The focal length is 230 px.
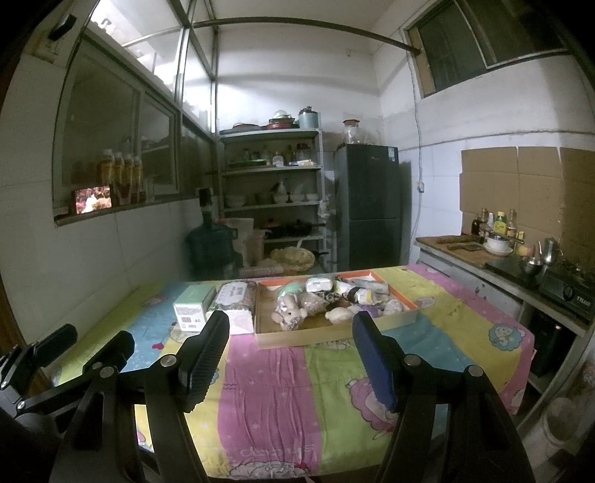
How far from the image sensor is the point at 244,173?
2.095 metres

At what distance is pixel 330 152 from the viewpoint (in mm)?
2389

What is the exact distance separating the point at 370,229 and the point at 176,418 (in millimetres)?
2223

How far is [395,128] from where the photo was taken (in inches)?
83.28

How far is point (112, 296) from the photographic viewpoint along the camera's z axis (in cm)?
49.8

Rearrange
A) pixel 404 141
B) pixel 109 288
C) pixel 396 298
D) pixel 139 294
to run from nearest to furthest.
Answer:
pixel 396 298 < pixel 109 288 < pixel 139 294 < pixel 404 141

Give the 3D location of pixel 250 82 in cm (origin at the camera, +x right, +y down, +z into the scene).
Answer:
(-49.3, -200.4, 209.5)

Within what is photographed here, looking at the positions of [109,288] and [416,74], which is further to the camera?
[416,74]

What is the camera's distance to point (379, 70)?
205.3cm

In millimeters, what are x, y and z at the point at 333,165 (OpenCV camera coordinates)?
(449, -991, 2403)

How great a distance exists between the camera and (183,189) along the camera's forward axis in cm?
135.1

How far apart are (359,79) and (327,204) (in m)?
1.792

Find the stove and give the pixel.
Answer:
(569,294)

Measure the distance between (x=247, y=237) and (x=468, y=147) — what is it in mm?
1803

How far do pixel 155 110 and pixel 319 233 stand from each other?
1848 mm

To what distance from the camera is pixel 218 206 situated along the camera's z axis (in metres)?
2.062

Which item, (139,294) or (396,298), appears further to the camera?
(139,294)

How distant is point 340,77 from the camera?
216.1 cm
